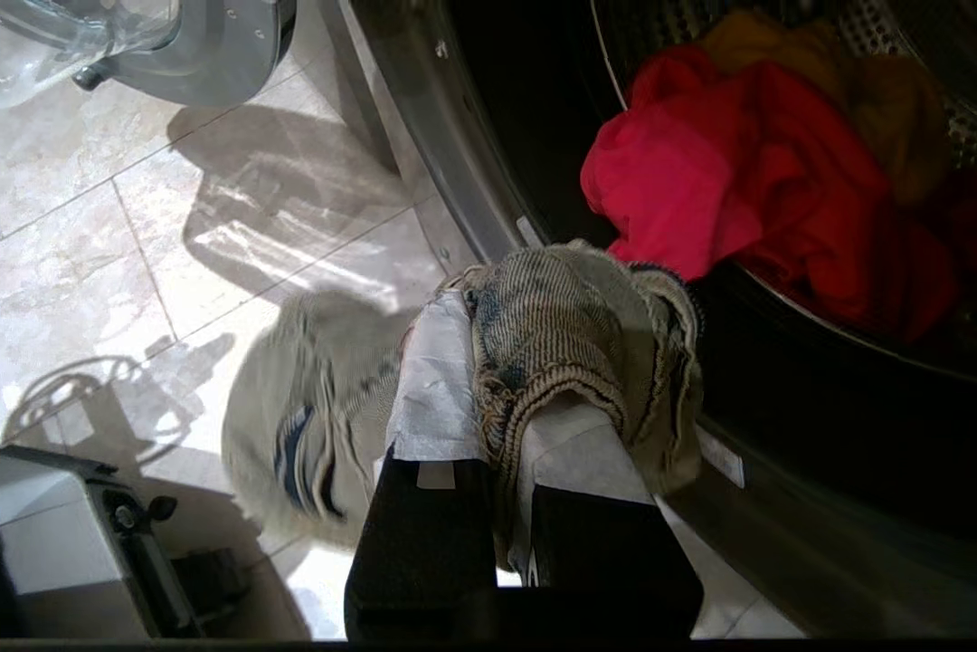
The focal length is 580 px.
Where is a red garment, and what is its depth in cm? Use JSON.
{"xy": [730, 170], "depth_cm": 33.4}
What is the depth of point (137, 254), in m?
0.924
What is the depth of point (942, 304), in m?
0.384
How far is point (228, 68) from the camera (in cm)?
47.7
